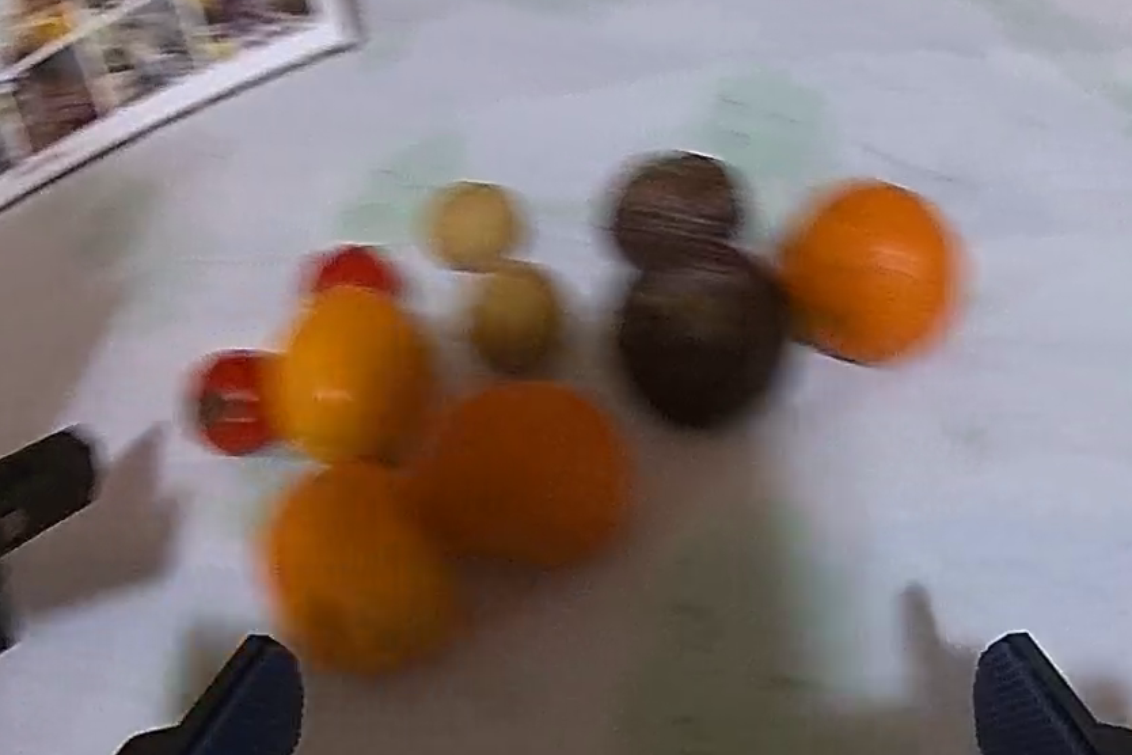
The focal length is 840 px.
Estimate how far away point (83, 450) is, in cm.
16.4
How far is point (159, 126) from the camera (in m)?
0.39
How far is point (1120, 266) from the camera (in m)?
0.19
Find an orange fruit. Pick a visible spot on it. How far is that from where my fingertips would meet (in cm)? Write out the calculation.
Where the fingertips would meet: at (636, 641), depth ≈ 12.9 cm
Orange fruit: at (868, 265), depth ≈ 16.2 cm
Forward = object depth − fingertip depth = 16.2 − 12.9 = 3.3 cm
Right of the fingertips ≈ 4.7 cm
Down from the fingertips ≈ -6.6 cm
Distance = √(forward² + right² + down²) = √(3.3² + 4.7² + (-6.6)²) = 8.7 cm
